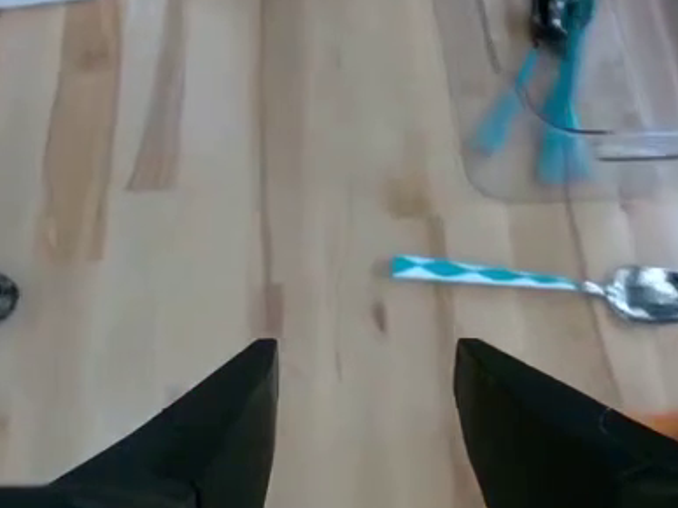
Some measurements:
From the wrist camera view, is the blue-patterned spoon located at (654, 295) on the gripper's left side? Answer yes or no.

no

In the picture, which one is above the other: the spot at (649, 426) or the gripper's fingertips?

In the picture, the gripper's fingertips are above the spot at (649, 426).

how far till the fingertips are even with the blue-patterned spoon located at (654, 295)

23.5 centimetres from the fingertips.

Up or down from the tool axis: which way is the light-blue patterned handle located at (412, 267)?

In the end effector's frame, pointing straight at the light-blue patterned handle located at (412, 267) requires the gripper to move down.

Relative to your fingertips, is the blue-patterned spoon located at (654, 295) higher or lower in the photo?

In the photo, the blue-patterned spoon located at (654, 295) appears higher than the fingertips.

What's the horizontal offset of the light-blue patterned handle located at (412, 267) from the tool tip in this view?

Just about 4.3 centimetres to the right.

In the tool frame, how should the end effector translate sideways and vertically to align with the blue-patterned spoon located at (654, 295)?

To center the blue-patterned spoon located at (654, 295) on the tool axis, the gripper moves 19.7 centimetres to the right and 8.5 centimetres down.

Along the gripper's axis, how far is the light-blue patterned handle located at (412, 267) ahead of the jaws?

The light-blue patterned handle located at (412, 267) is 24.1 centimetres ahead.

